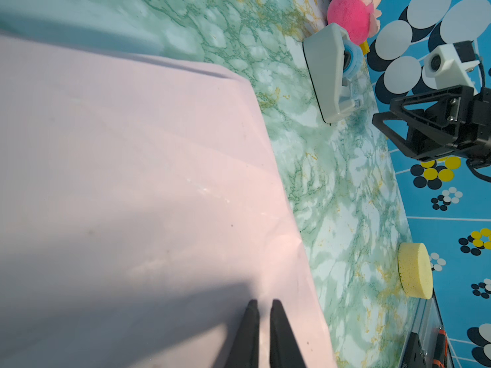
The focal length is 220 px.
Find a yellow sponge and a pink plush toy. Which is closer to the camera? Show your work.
Yellow sponge: at (415, 267), depth ≈ 42.3 cm
Pink plush toy: at (353, 14), depth ≈ 35.3 cm
Depths: 35.3 < 42.3
Answer: pink plush toy
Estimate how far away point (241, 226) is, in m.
0.102
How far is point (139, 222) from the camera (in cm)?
7.6
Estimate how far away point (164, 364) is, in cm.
7.3
